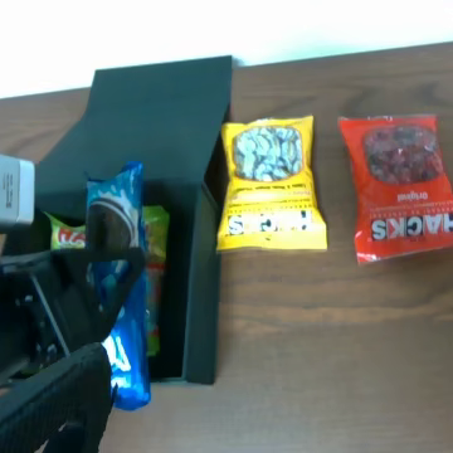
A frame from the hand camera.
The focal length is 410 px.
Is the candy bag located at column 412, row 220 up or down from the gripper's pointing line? down
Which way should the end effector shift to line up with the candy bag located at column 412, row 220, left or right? right
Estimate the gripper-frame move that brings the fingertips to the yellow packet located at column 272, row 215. left 8 mm, down 99 mm and forward 323 mm
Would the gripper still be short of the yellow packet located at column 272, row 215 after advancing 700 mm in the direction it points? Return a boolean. false
